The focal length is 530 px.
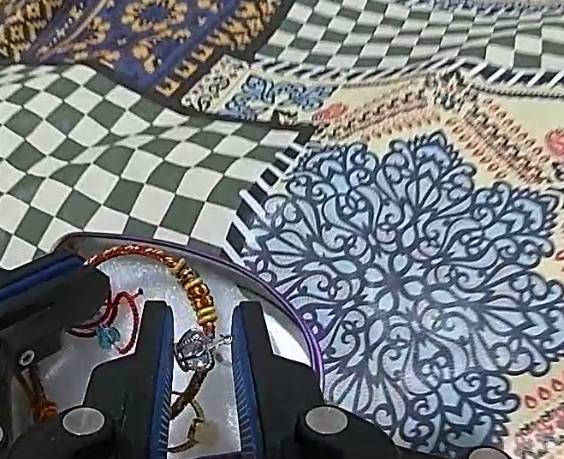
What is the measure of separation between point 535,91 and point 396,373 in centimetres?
14.7

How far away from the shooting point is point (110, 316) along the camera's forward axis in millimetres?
167

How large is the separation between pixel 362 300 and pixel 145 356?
9.8cm

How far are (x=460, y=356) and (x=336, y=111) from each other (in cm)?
12.7

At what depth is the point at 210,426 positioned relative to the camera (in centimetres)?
14.7

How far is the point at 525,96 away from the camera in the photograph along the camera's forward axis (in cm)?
22.3

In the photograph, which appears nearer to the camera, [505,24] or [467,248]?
[467,248]

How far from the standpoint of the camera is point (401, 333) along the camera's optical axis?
172 millimetres

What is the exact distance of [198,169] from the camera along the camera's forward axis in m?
0.214

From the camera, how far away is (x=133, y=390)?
0.288 ft

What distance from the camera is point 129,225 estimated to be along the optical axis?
208 mm

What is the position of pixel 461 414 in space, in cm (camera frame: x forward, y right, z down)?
(15.2, 5.8, 5.8)

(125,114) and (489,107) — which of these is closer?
(489,107)

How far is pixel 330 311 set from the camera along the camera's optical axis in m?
0.181

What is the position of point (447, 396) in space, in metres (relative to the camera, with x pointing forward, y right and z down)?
(0.158, 0.054, 0.053)

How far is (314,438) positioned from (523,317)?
0.117m

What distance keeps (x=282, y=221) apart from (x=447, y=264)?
0.062 m

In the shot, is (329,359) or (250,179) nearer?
(329,359)

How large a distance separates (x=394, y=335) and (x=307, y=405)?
9.0 centimetres

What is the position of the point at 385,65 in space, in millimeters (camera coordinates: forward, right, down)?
(270, 57, -86)

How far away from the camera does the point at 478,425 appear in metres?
0.147

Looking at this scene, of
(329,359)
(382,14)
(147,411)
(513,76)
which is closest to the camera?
(147,411)

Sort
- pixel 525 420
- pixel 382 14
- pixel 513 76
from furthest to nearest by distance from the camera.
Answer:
pixel 382 14, pixel 513 76, pixel 525 420
